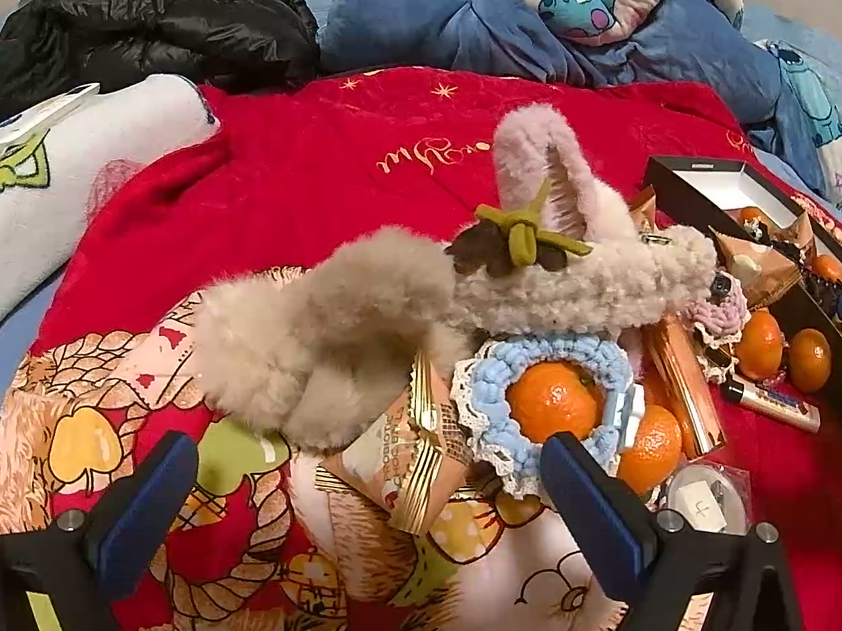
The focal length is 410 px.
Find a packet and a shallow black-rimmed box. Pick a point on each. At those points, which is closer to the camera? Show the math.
Packet: at (409, 461), depth ≈ 10.9 cm
Shallow black-rimmed box: at (698, 192), depth ≈ 23.9 cm
Comparison: 10.9 < 23.9
Closer to the camera: packet
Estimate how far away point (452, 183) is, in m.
0.304
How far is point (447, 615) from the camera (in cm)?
10.1
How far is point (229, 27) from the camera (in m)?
0.436
